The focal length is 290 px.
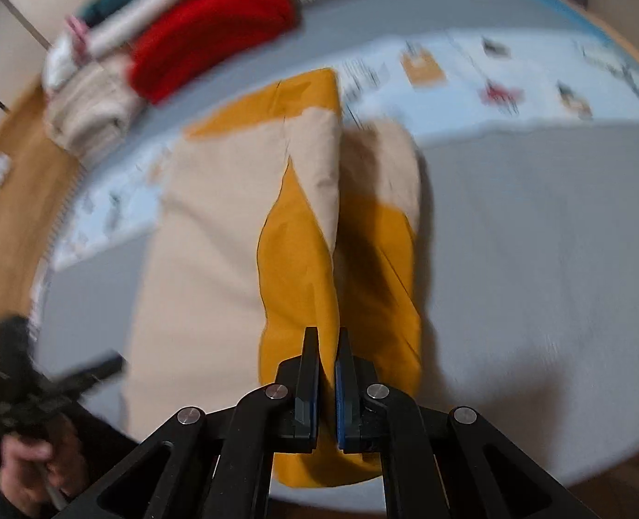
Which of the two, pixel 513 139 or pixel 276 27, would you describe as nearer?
pixel 513 139

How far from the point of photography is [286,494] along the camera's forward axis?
22.6 cm

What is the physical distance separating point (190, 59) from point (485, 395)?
1.08m

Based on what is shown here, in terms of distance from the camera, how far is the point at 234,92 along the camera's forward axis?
0.62 meters

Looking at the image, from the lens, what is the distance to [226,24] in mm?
597

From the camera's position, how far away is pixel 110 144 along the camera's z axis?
0.90 meters

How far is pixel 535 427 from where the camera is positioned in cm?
17.7

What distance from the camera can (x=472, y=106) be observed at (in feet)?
1.09

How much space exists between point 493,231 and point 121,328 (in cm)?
59.7

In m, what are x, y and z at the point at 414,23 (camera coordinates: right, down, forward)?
(0.228, -0.576, 0.486)

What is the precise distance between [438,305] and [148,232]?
0.53 m

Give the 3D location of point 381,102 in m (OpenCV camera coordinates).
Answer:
(0.098, -0.251, 0.399)

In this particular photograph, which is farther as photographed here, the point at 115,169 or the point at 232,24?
the point at 115,169

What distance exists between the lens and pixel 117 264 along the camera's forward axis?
510 mm

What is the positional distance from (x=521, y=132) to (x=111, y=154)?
1.29m

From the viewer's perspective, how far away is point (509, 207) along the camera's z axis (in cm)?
26.4

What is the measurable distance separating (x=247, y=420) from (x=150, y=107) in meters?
1.22

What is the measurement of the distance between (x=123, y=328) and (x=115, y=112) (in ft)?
2.83

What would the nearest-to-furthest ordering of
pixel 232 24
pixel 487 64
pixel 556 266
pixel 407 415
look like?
1. pixel 407 415
2. pixel 556 266
3. pixel 487 64
4. pixel 232 24

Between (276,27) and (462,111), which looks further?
(276,27)

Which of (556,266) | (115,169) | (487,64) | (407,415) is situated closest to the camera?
(407,415)

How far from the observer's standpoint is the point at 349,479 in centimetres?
9.2

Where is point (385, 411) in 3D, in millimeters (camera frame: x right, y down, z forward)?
(17, 41, 67)
